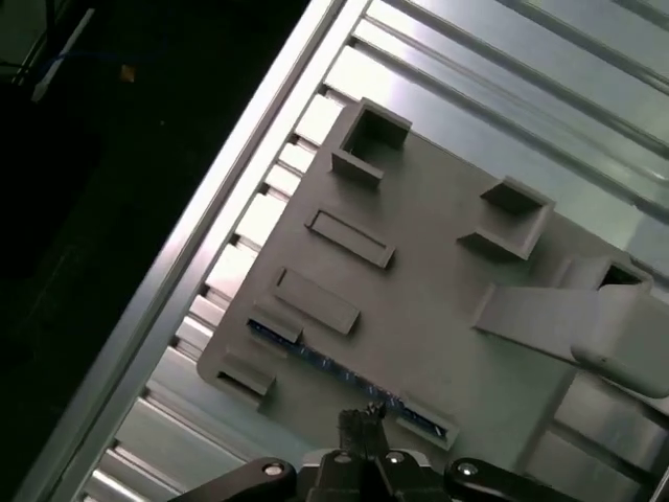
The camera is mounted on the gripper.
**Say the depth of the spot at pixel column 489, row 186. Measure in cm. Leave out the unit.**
26.9

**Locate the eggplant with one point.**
No eggplant in this image

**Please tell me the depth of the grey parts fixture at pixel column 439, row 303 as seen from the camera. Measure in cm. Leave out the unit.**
26.8

